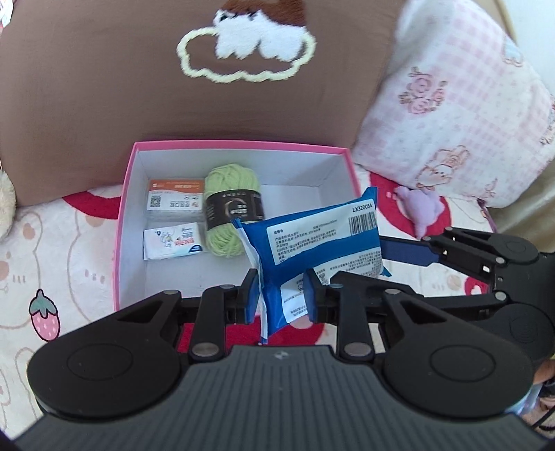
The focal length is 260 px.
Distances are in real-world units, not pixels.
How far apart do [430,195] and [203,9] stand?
50.5cm

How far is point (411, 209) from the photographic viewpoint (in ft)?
1.478

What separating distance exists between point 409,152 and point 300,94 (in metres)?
0.244

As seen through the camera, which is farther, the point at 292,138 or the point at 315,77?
the point at 292,138

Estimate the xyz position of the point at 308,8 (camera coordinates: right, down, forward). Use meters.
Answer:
(0.032, -0.227, 0.220)

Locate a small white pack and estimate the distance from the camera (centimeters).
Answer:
[173, 243], 32.7 centimeters

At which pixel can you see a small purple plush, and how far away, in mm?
(425, 211), 443 mm

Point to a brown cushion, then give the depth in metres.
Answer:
(103, 103), 0.246 metres

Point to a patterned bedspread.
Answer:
(52, 243)

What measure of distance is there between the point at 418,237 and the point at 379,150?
0.181 m

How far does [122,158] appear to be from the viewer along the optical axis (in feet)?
0.999

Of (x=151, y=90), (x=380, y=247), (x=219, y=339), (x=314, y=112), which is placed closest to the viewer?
(x=219, y=339)

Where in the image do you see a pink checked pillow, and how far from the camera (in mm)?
[451,103], 323 mm

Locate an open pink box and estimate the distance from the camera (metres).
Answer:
(239, 144), 0.313 metres

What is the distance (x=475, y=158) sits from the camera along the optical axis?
0.422m

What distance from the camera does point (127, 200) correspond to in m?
0.260

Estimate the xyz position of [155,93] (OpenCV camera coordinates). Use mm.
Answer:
(-147, -143, 259)

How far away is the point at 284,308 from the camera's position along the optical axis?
0.158 m

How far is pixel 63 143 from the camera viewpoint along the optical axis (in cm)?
25.4

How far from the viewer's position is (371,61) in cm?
27.6

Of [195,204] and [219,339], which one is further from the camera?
[195,204]

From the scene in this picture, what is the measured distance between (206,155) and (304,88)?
5.90 inches

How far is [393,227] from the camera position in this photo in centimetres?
44.7
